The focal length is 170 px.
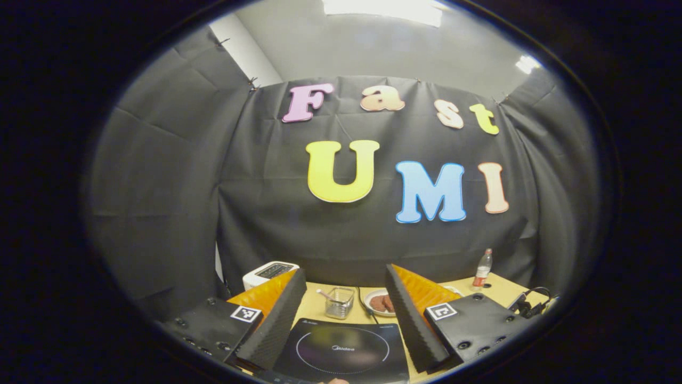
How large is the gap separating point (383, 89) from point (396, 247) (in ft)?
3.63

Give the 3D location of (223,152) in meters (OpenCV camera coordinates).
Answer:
(-0.697, -0.284, 0.814)

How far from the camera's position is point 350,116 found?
2.944 ft

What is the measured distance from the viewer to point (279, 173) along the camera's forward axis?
2.765ft

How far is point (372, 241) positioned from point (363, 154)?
1.561 ft

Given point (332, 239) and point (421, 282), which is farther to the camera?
point (332, 239)

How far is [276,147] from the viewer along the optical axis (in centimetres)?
87.9

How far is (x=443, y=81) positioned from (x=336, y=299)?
3.16 metres

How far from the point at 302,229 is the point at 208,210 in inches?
20.45

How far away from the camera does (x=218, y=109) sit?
0.71m

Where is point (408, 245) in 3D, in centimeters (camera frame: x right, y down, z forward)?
(32.7, 27.5, 73.3)

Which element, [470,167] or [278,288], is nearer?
[278,288]

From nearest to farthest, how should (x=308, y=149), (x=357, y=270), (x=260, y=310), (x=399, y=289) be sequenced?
(x=260, y=310)
(x=399, y=289)
(x=357, y=270)
(x=308, y=149)

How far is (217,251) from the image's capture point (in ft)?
2.44

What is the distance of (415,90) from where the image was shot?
902mm

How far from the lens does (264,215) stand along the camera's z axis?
31.51 inches

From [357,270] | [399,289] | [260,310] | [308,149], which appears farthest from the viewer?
[308,149]

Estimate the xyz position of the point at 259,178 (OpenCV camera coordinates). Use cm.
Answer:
(-43.8, -9.7, 84.3)

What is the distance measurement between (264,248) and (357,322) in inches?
24.17

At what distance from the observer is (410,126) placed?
0.84m

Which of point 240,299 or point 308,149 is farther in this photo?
point 308,149

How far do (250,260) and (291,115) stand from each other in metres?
0.99

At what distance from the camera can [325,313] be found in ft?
1.53
